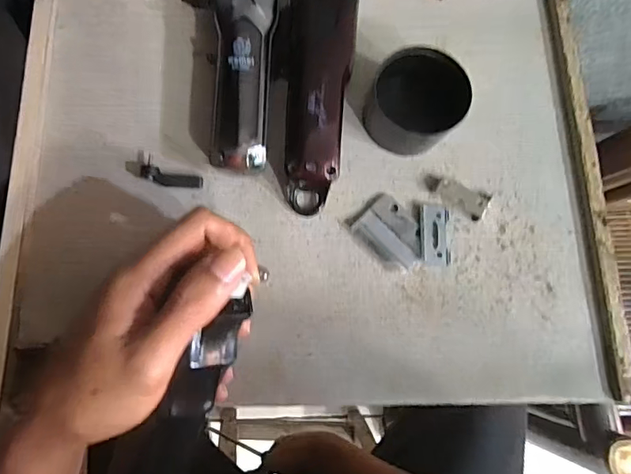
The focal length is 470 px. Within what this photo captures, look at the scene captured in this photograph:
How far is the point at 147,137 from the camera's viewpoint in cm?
32.2

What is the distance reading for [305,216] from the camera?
323 mm

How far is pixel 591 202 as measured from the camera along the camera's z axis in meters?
0.334

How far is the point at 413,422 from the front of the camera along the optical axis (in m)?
0.655

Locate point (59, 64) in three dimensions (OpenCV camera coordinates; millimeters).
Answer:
(-184, -123, 316)

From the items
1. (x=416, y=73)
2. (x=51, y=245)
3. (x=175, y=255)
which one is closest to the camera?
(x=175, y=255)

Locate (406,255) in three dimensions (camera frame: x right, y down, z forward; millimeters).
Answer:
(60, 11, 322)

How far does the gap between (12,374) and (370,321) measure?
0.733 feet

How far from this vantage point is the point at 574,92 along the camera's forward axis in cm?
34.4

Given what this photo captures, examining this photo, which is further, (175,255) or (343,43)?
(343,43)

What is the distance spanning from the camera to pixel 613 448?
769mm

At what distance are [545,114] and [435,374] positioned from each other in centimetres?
20.0

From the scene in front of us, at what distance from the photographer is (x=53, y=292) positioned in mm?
295

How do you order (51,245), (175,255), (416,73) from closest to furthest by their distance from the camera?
(175,255) → (51,245) → (416,73)

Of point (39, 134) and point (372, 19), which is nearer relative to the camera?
point (39, 134)

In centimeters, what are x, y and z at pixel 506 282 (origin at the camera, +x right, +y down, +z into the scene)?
(12.6, 2.9, 32.9)

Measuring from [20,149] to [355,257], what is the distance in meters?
0.236

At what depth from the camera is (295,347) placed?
316mm

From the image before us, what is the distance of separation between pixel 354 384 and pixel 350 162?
0.480ft

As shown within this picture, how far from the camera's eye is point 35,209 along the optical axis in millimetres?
297

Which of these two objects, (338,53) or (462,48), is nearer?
(338,53)

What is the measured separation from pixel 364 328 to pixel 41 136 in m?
0.253

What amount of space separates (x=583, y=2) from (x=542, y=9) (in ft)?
0.441
